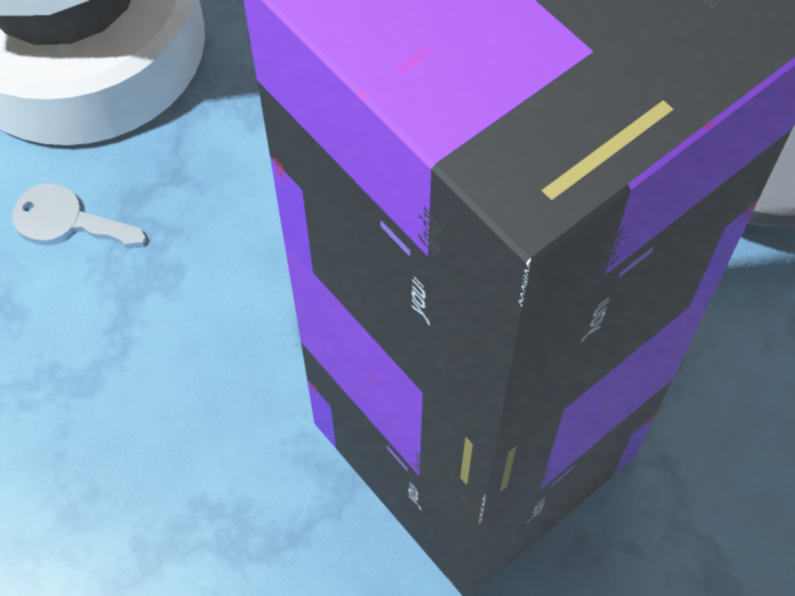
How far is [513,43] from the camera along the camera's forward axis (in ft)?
0.68

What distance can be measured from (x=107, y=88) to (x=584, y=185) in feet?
0.87

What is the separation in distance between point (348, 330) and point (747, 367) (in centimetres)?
16.8

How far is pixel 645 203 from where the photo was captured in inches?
8.07

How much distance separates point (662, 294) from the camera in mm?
259

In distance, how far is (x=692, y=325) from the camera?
0.30m

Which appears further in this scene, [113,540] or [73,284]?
[73,284]

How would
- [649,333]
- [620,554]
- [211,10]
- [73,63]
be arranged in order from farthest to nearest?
[211,10], [73,63], [620,554], [649,333]

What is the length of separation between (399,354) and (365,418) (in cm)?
6.7

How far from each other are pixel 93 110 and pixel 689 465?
0.23 m

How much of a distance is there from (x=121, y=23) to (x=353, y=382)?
17.7 cm

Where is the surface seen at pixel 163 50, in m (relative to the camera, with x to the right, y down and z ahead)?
(-0.080, -0.084, 0.427)

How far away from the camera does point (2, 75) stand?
41.7cm

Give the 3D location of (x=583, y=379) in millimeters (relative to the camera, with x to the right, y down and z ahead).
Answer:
(40, 17, 267)

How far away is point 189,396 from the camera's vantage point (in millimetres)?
402

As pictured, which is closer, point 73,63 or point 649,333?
point 649,333

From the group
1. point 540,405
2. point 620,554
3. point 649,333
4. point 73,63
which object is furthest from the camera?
point 73,63

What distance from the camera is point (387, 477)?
35.7cm

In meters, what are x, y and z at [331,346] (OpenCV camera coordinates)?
(-0.017, 0.012, 0.318)

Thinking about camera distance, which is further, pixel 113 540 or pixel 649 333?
pixel 113 540

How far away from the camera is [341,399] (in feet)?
1.13

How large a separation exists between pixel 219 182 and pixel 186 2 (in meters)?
0.06

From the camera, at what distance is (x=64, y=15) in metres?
0.41
